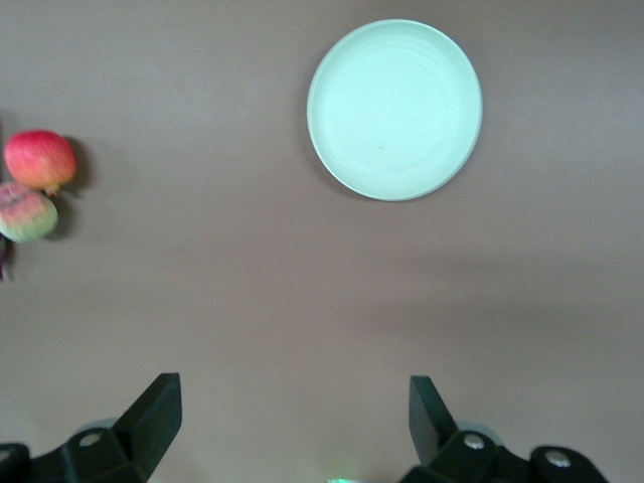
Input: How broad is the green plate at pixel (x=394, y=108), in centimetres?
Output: It's about 22.5cm across.
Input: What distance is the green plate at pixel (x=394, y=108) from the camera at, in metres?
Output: Its depth is about 0.524m.
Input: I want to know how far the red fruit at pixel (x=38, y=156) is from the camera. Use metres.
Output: Close to 0.486m.
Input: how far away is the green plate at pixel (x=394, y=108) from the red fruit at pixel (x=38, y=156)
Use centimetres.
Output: Best guess: 46.3cm.
